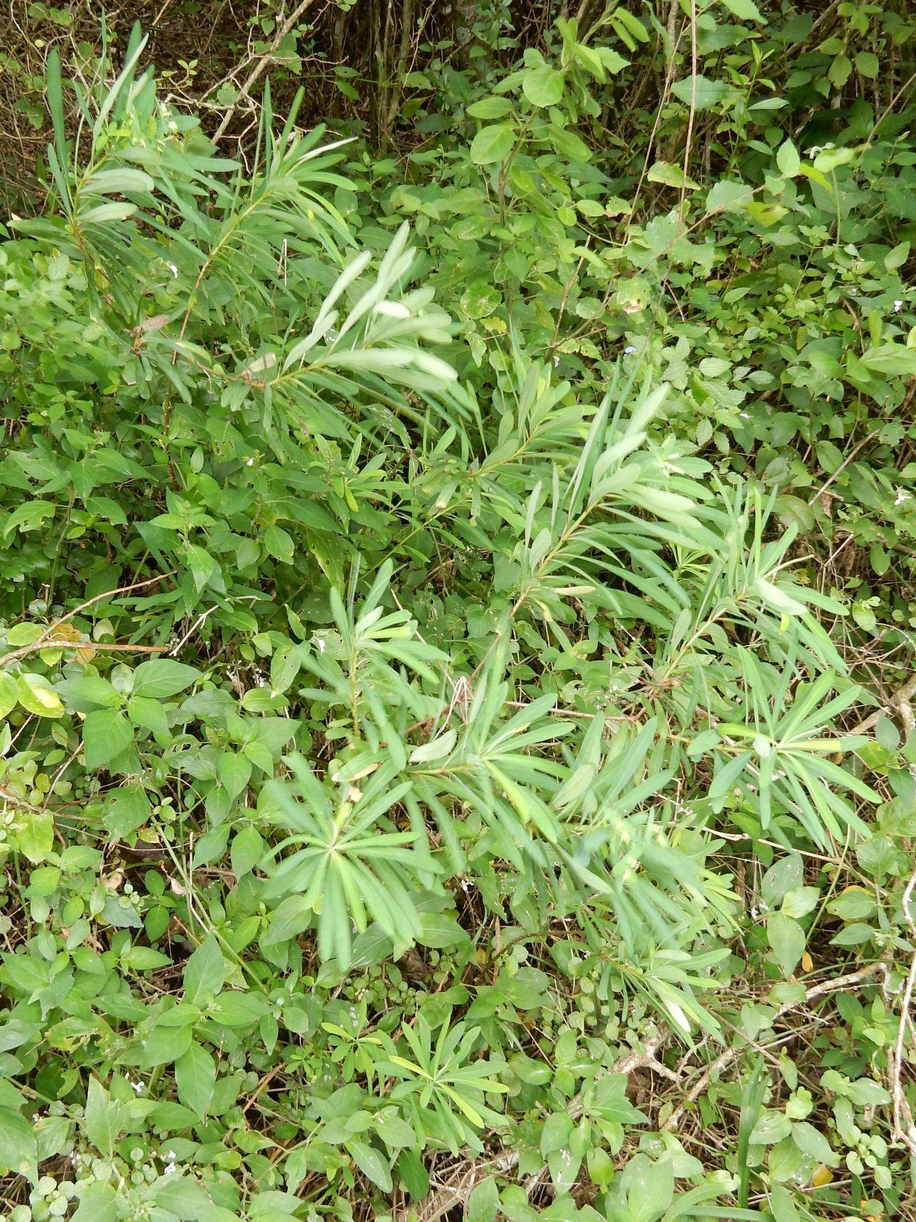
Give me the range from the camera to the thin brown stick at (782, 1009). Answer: Looks like 985 mm.
